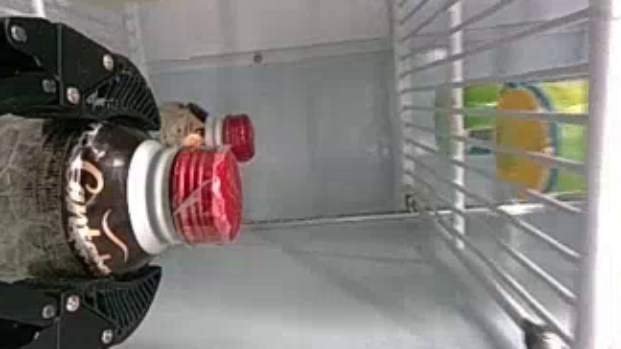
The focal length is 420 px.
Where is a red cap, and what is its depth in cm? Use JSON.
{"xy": [206, 183], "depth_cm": 15.6}
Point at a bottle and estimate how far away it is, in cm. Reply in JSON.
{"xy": [75, 198], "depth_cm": 14.1}
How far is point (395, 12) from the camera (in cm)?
42.3
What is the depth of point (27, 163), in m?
0.144
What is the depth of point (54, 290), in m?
0.122
